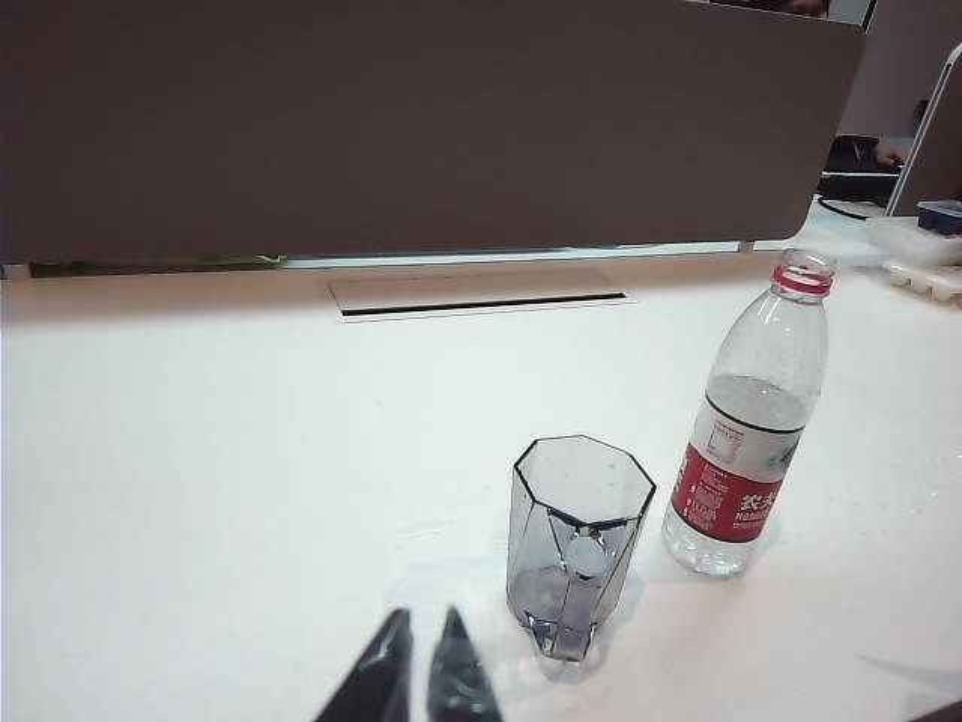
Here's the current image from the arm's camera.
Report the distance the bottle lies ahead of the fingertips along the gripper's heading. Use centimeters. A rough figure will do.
~29 cm
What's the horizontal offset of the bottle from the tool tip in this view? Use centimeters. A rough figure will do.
Right: 17 cm
